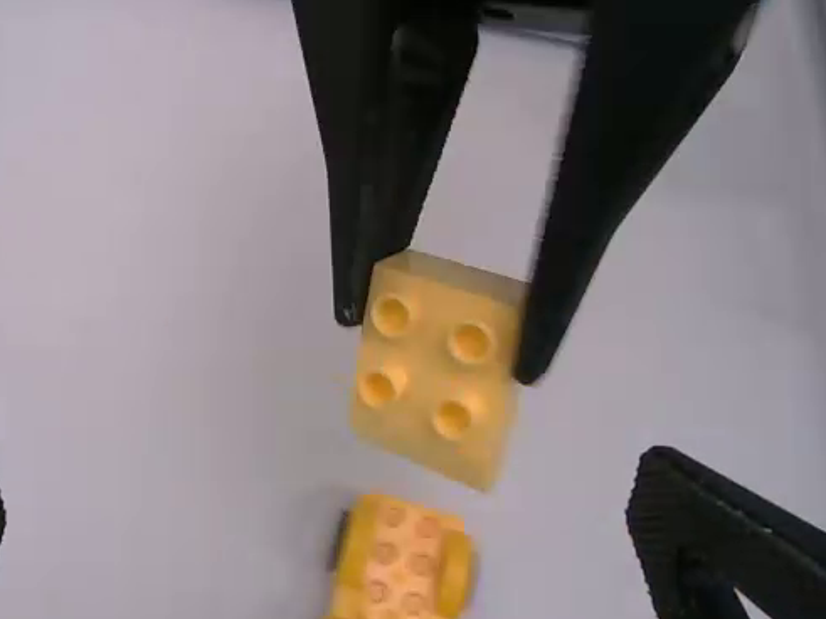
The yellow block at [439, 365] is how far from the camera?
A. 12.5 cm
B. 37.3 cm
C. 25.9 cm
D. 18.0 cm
A
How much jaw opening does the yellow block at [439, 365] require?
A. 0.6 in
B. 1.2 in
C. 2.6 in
B
